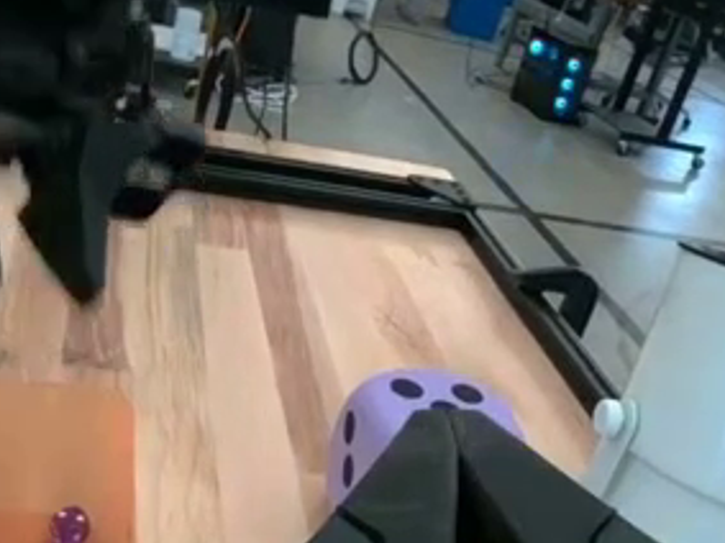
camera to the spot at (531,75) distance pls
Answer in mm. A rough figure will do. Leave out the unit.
4926
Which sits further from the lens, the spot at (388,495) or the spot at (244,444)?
spot at (244,444)
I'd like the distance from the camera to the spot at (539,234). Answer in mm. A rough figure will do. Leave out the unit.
3351
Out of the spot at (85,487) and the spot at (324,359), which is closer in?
spot at (85,487)
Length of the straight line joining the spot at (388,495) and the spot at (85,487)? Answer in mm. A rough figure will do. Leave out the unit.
345
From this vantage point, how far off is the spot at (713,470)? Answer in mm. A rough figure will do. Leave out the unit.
345
